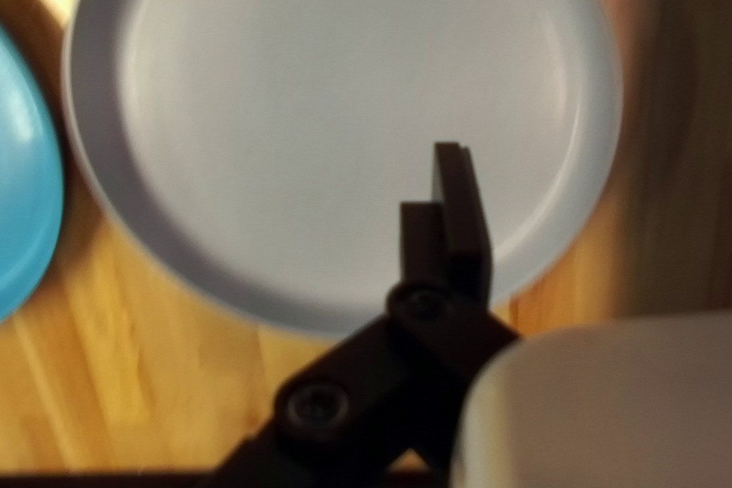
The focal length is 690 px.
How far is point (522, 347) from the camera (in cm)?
7.8
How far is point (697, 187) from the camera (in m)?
0.343
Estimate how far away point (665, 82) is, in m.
0.322
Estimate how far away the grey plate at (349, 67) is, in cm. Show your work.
True span ≈ 24.8 cm
Edges: (65, 86), (621, 86)
Span in pixels = 621 − 65 = 556 px
Distance from the camera = focal length × true span ÷ span in pixels = 690 × 24.8 ÷ 556 = 30.8 cm
